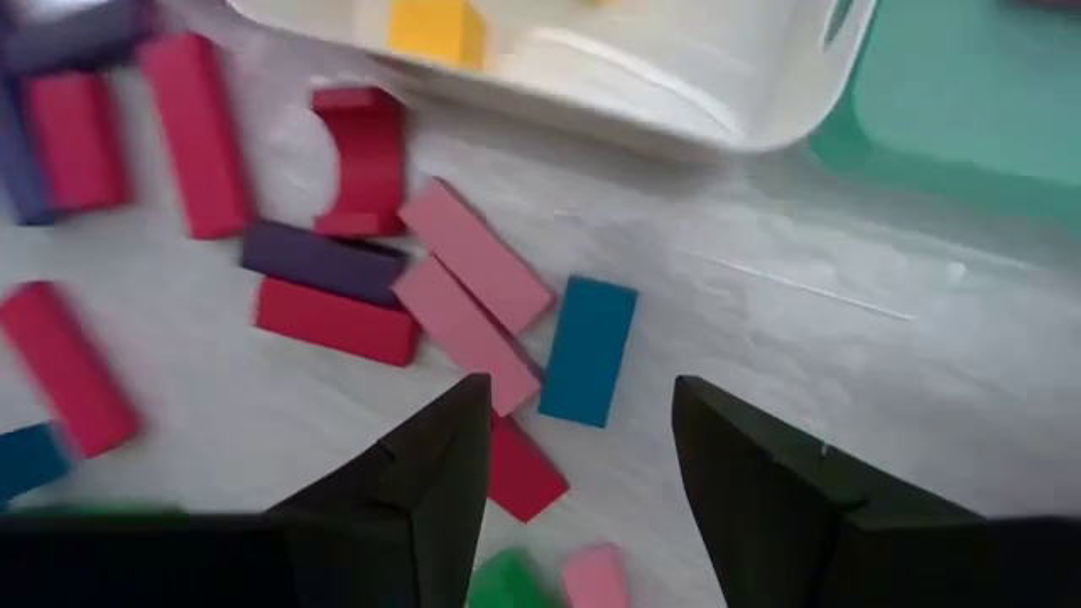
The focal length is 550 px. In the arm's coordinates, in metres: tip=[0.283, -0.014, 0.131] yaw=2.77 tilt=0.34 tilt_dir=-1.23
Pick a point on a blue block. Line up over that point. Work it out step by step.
Blue block: pixel (598, 303)
Spot straight below the gripper: (630, 319)
Error right in the picture ≈ -0.013 m
Error up in the picture ≈ 0.007 m
Picture right, in the arm's axes = (cos(yaw), sin(yaw)) = (cos(2.77), sin(2.77)) = (-0.932, 0.363)
Picture up, in the arm's axes = (-sin(yaw), cos(yaw)) = (-0.363, -0.932)
Move = error right × picture right + error up × picture up = -0.013 × (-0.932, 0.363) + 0.007 × (-0.363, -0.932) = (0.010, -0.011) m
New position = tip + move = (0.283, -0.014) + (0.010, -0.011) = (0.293, -0.025) m
Distance to move = √(0.010² + (-0.011)²) = 0.015 m
Lined up to begin with (within 0.02 m)? 0.015 < 0.02, so yes
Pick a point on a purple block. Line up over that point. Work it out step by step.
Purple block: pixel (350, 269)
Spot straight below the gripper: (630, 319)
Error right in the picture ≈ -0.122 m
Error up in the picture ≈ 0.020 m
Picture right, in the arm's axes = (cos(yaw), sin(yaw)) = (cos(2.77), sin(2.77)) = (-0.932, 0.363)
Picture up, in the arm's axes = (-sin(yaw), cos(yaw)) = (-0.363, -0.932)
Move = error right × picture right + error up × picture up = -0.122 × (-0.932, 0.363) + 0.020 × (-0.363, -0.932) = (0.106, -0.063) m
New position = tip + move = (0.283, -0.014) + (0.106, -0.063) = (0.389, -0.077) m
Distance to move = √(0.106² + (-0.063)²) = 0.123 m
Lined up to begin with (within 0.02 m)? 0.123 ≥ 0.02, so no
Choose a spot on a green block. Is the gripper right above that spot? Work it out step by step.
Green block: pixel (497, 580)
Spot straight below the gripper: (630, 319)
Error right in the picture ≈ -0.055 m
Error up in the picture ≈ -0.117 m
Picture right, in the arm's axes = (cos(yaw), sin(yaw)) = (cos(2.77), sin(2.77)) = (-0.932, 0.363)
Picture up, in the arm's axes = (-sin(yaw), cos(yaw)) = (-0.363, -0.932)
Move = error right × picture right + error up × picture up = -0.055 × (-0.932, 0.363) + (-0.117) × (-0.363, -0.932) = (0.094, 0.089) m
New position = tip + move = (0.283, -0.014) + (0.094, 0.089) = (0.377, 0.075) m
Distance to move = √(0.094² + 0.089²) = 0.129 m
Lined up (within 0.02 m)? 0.129 ≥ 0.02, so no
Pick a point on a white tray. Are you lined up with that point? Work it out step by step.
White tray: pixel (678, 76)
Spot straight below the gripper: (630, 319)
Error right in the picture ≈ 0.017 m
Error up in the picture ≈ 0.099 m
Picture right, in the arm's axes = (cos(yaw), sin(yaw)) = (cos(2.77), sin(2.77)) = (-0.932, 0.363)
Picture up, in the arm's axes = (-sin(yaw), cos(yaw)) = (-0.363, -0.932)
Move = error right × picture right + error up × picture up = 0.017 × (-0.932, 0.363) + 0.099 × (-0.363, -0.932) = (-0.052, -0.086) m
New position = tip + move = (0.283, -0.014) + (-0.052, -0.086) = (0.231, -0.100) m
Distance to move = √((-0.052)² + (-0.086)²) = 0.100 m
Lined up (within 0.02 m)? 0.100 ≥ 0.02, so no
